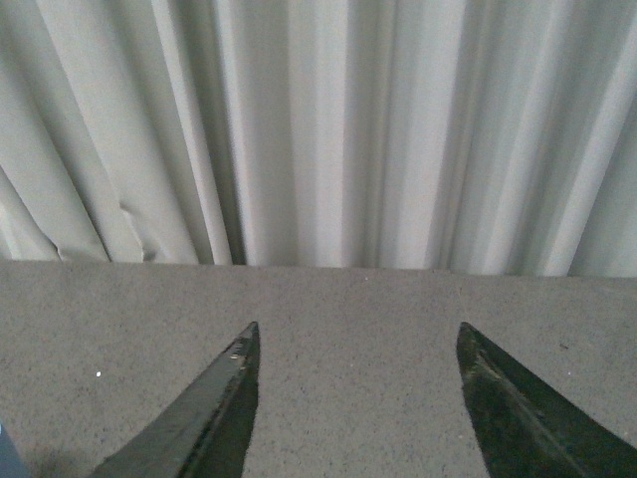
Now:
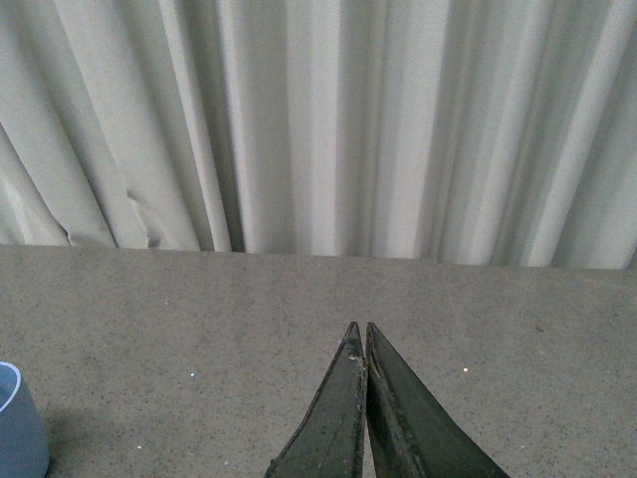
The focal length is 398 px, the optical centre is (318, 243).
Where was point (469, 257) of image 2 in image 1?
[482, 267]
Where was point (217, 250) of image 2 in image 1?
[217, 263]
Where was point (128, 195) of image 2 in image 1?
[121, 206]
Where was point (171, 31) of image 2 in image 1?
[165, 31]
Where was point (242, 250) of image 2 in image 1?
[243, 263]
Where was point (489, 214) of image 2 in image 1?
[504, 222]
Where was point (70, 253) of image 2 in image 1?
[60, 268]
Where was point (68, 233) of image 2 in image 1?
[57, 247]
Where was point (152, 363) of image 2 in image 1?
[151, 394]
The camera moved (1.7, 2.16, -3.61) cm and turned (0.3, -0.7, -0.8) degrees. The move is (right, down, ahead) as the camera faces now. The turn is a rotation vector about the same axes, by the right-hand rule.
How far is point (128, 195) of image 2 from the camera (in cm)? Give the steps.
Same point in image 1: (121, 206)
Lens distortion: small
Without the rotation = (121, 206) rotated by (-0.3, 0.7, 0.8) degrees = (128, 206)
Parallax in y = 206 - 195 = 11 px
Pixels from centre = 206 - 243 = -37 px
Depth = (focal length * move down - pixels from centre * move ahead) / parallax = (398 * 2.16 - (-37) * (-3.61)) / 11 = (859.68 - 133.57) / 11 = 726.11 / 11 = 66.0 cm
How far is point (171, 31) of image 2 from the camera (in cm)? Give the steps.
Same point in image 1: (165, 31)
Lens distortion: small
Without the rotation = (165, 31) rotated by (-0.3, 0.7, 0.8) degrees = (174, 33)
Parallax in x = 174 - 171 = 3 px, too small to triangulate
Estimated depth ~ 50.3 cm
